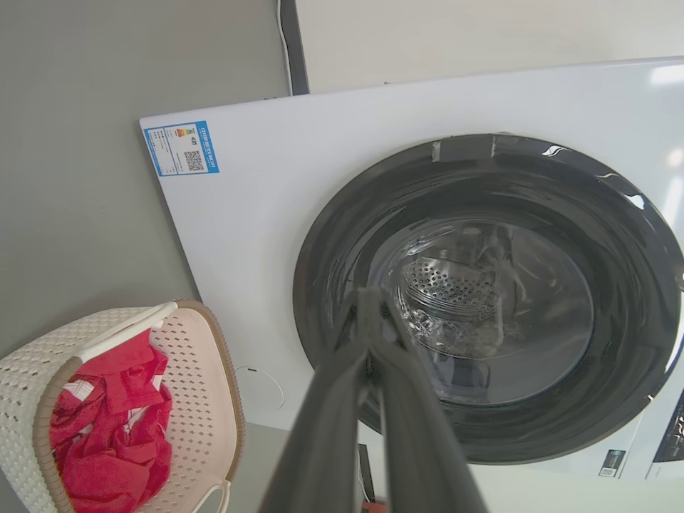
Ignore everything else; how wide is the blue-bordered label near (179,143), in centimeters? 6.5 centimeters
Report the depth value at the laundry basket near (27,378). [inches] 11.3 inches
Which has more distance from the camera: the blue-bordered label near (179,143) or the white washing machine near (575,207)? The blue-bordered label
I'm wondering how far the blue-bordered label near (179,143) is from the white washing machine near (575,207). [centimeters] 51.2 centimeters
